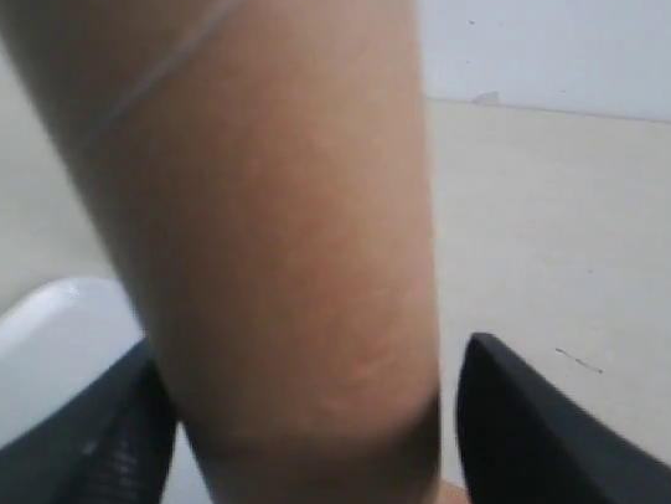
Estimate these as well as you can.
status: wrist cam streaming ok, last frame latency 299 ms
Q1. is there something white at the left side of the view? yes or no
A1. Yes, there is.

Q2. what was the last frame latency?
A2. 299 ms

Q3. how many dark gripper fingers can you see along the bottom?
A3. Two

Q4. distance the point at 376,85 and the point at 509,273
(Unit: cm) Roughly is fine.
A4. About 29 centimeters

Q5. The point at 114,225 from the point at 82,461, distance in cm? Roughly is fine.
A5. About 3 centimeters

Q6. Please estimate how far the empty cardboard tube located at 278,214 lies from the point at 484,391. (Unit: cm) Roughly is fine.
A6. About 5 centimeters

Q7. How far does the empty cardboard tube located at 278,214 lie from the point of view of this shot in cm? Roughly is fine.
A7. About 7 centimeters

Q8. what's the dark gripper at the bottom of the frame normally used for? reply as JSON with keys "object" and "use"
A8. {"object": "gripper", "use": "grasping and holding objects"}

